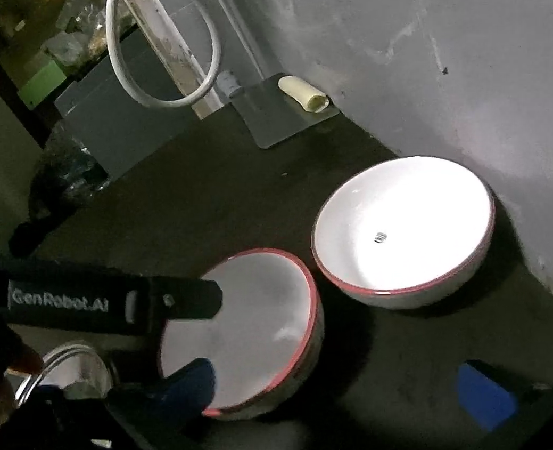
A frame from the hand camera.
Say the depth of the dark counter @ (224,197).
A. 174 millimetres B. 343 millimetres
B
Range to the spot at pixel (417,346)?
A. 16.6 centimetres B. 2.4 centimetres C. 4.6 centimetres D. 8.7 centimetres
A
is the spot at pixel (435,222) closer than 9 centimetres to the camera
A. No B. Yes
A
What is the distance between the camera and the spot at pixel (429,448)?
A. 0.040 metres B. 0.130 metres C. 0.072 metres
B
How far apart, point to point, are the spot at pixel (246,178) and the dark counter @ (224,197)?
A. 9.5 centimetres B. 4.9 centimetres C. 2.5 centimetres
C
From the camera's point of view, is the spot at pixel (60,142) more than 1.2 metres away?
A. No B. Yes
B
